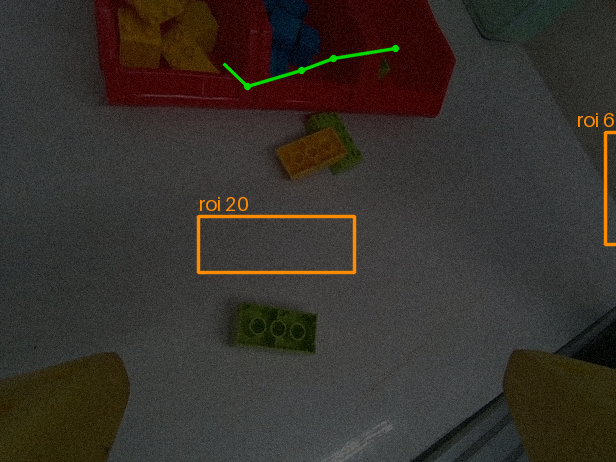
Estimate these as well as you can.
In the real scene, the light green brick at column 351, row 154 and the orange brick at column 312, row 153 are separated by 4.7 cm, point to point.
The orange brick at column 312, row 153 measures 3.5 cm across.
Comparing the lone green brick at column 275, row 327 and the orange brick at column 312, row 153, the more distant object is the orange brick.
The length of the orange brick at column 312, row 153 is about 6.4 cm.
